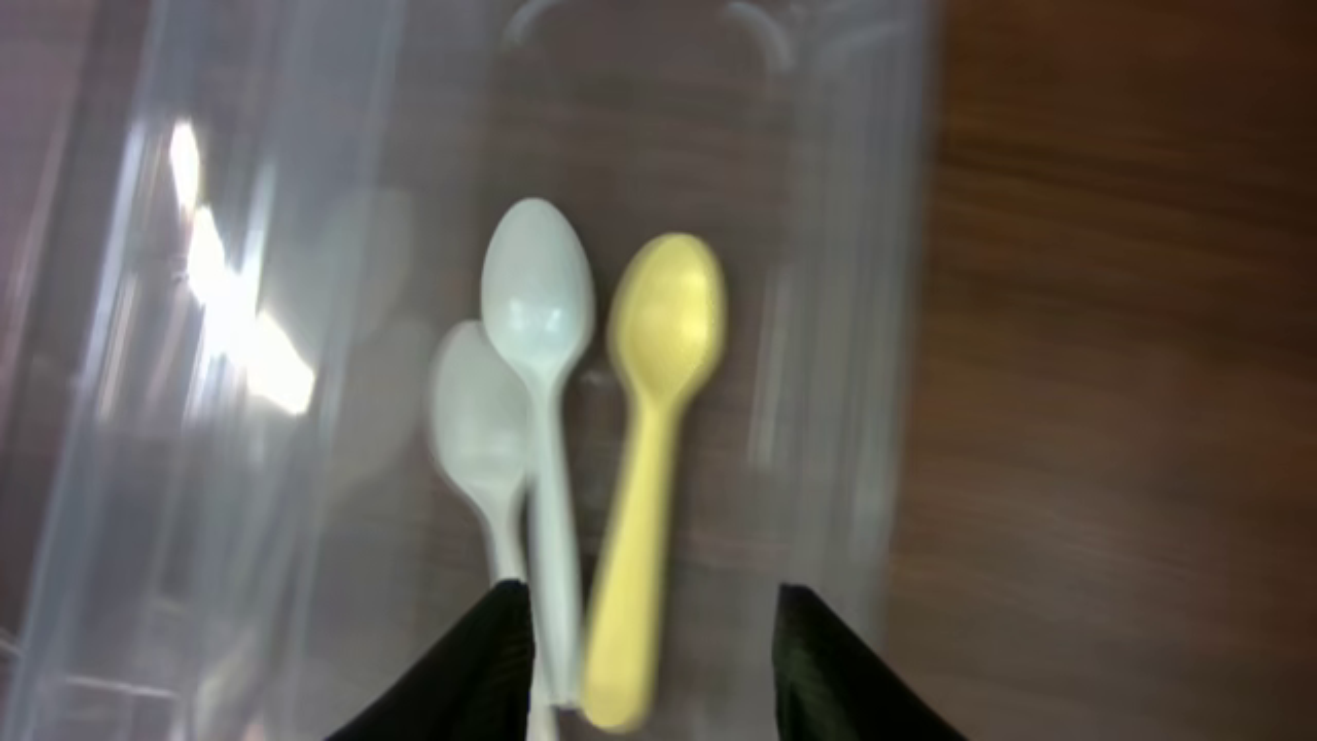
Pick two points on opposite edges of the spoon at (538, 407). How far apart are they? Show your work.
Real size: about 13.7 cm
Edge pixels: (538, 200), (538, 610)
Size in pixels = 610 - 200 = 410 px
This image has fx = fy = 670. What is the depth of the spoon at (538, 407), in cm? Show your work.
Depth = focal length * real size / size in pixels = 670 * 13.7 / 410 = 22.4 cm
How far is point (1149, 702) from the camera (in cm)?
22.0
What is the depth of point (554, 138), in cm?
24.0
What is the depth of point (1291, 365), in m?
0.228
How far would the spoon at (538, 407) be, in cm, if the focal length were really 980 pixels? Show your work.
Depth = focal length * real size / size in pixels = 980 * 13.7 / 410 = 32.7 cm
